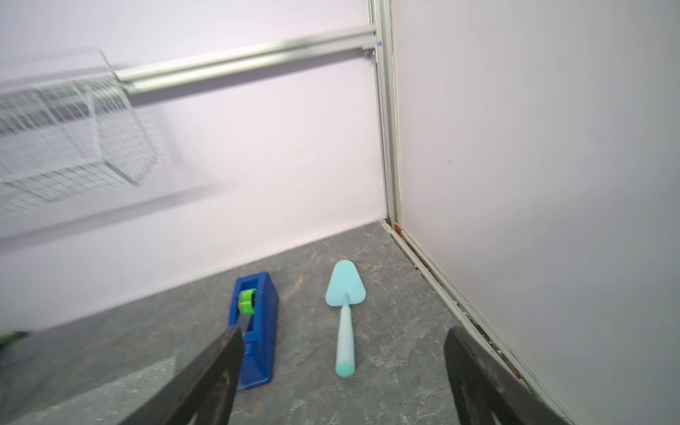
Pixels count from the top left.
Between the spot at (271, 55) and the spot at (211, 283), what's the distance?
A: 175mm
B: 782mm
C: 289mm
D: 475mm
D
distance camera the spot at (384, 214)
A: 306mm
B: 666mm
B
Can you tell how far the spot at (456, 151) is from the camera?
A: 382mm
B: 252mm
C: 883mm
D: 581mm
A
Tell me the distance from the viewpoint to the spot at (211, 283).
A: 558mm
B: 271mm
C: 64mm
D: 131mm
A
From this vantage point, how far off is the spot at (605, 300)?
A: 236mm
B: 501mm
A
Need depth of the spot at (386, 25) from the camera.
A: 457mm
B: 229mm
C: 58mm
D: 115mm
A
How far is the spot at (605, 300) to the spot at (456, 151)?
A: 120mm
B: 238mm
B
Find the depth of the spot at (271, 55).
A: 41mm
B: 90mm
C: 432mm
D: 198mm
C
